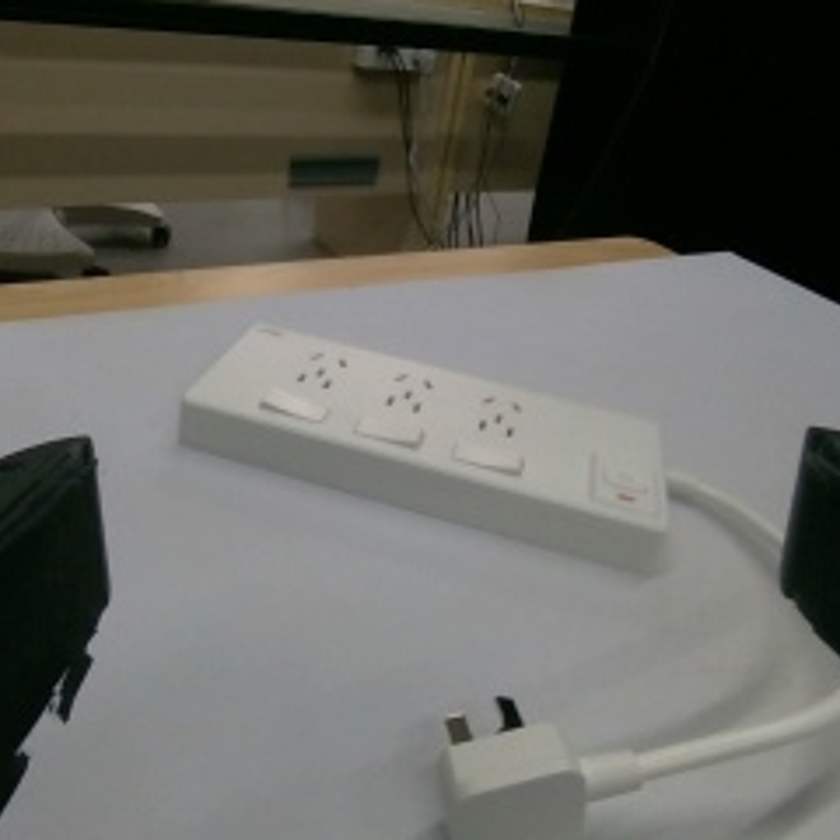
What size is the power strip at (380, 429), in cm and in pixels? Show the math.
True span ~ 21.1 cm
Edges: (198, 383), (667, 502)
Span in the image = sqrt((667 - 198)**2 + (502 - 383)**2) = 484 px
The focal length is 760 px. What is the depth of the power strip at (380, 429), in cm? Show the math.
Distance from the camera = focal length * true span / span in the image = 760 * 21.1 / 484 = 33.1 cm
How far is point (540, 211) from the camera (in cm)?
162.9
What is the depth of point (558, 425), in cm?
35.8
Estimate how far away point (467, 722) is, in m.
0.245
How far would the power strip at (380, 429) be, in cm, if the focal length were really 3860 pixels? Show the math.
Distance from the camera = focal length * true span / span in the image = 3860 * 21.1 / 484 = 168.3 cm
